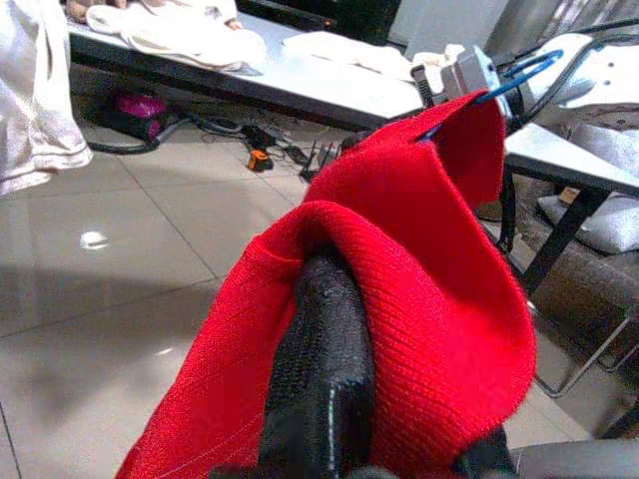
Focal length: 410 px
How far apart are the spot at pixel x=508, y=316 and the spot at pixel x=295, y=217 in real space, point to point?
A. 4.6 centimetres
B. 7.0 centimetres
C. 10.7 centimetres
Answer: A
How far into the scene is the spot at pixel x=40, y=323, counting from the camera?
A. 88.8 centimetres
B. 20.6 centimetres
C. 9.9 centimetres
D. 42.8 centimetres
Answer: A
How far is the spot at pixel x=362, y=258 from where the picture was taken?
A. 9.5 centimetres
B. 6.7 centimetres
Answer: B
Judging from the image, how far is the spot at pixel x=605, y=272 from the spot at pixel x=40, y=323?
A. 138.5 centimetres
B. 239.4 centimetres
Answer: A
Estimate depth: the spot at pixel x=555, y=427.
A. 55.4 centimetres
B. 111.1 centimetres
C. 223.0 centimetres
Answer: B
